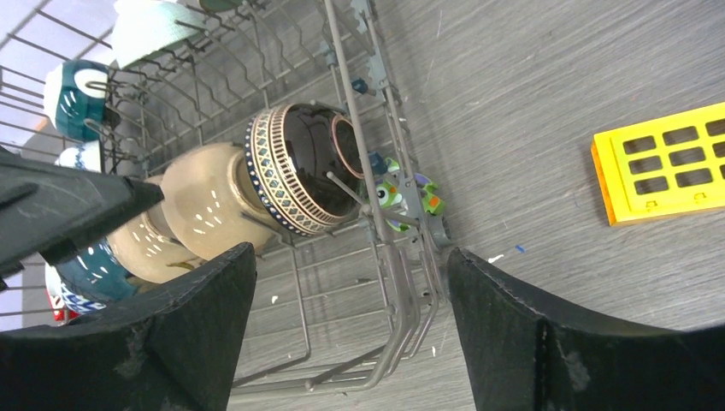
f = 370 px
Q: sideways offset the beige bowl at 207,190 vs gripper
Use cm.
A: Should be 12.0cm to the left.
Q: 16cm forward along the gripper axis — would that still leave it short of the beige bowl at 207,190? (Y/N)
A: N.
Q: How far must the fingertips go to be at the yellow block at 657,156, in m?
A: 0.226m away.
